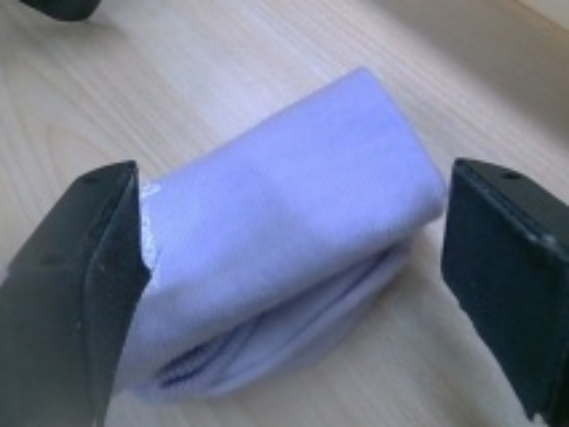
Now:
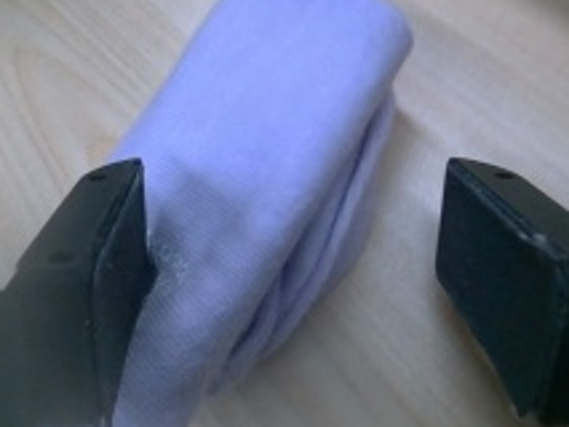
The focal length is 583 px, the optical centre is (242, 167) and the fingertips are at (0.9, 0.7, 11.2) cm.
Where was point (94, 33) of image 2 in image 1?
[121, 116]
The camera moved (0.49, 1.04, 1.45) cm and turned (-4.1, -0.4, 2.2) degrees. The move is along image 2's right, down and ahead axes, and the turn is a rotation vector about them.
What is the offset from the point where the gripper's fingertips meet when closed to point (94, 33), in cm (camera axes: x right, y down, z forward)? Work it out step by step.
Same point in image 1: (121, 116)
Lens distortion: small
With the camera's turn undone = (121, 116) rotated by (4.1, 0.4, -2.2) degrees = (122, 78)
Shift in y = 78 - 33 = 45 px
Pixels from centre = 78 - 167 = -89 px
Depth = (focal length × move down - pixels from centre × move ahead) / shift = (583 × 1.04 - (-89) × 1.45) / 45 = (606.32 - (-129.05)) / 45 = 735.37 / 45 = 16.3 cm
Right of the camera = (x - centre x) × depth / focal length = (94 - 242) × 16.3 / 583 = -4.1 cm
Down from the camera = (y - centre y) × depth / focal length = (33 - 167) × 16.3 / 583 = -3.7 cm
Offset = (right, down, depth) - fingertips = (-4.1, -3.7, 16.3) - (0.9, 0.7, 11.2) = (-5.0, -4.4, 5.1) cm
Between the fingers? no
